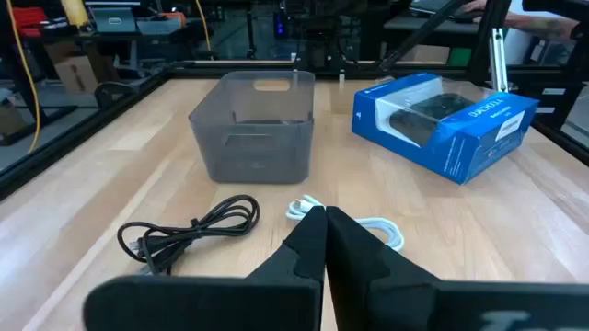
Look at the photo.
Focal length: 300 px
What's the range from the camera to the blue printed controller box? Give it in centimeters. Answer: Approx. 35.9 cm
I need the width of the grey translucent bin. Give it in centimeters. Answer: Approx. 13.1 cm
